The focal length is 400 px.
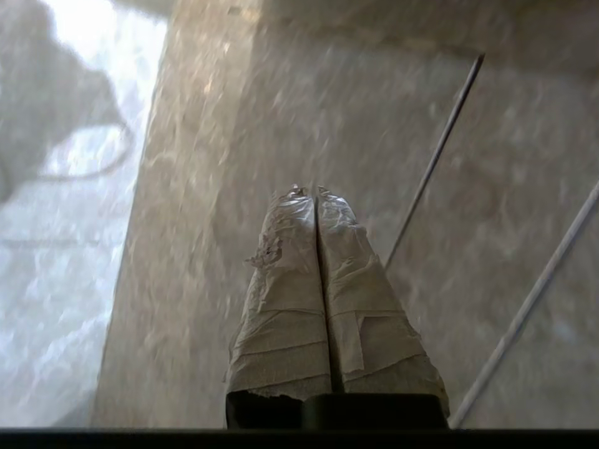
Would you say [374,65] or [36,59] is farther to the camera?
[36,59]

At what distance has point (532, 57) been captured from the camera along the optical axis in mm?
221

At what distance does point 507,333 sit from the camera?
22.7cm

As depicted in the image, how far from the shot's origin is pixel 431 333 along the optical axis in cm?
25.8

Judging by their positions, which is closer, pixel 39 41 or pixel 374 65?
pixel 374 65

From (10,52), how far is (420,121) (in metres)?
0.470

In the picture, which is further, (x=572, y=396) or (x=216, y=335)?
(x=216, y=335)

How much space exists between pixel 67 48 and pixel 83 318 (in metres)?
0.426

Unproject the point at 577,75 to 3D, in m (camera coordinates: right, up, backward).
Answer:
(0.140, 0.075, -0.208)

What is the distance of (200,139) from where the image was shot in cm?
45.1

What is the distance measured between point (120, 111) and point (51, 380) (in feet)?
1.598

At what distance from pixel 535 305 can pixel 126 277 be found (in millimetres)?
572

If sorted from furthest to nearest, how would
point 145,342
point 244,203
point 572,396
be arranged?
1. point 145,342
2. point 244,203
3. point 572,396

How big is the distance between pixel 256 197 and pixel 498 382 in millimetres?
245

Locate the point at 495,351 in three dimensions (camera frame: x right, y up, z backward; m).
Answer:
(0.110, -0.072, -0.231)

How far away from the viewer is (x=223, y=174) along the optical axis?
0.421m

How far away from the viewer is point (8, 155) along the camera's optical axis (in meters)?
0.485

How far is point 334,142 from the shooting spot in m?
0.312

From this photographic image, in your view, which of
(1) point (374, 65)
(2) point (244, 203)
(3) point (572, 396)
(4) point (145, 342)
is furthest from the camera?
(4) point (145, 342)

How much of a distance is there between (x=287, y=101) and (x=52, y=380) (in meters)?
0.659

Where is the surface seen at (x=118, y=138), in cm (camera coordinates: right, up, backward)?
(-26.2, 12.4, -56.3)

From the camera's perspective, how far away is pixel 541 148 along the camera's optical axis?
217mm

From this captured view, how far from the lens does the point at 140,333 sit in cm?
59.6
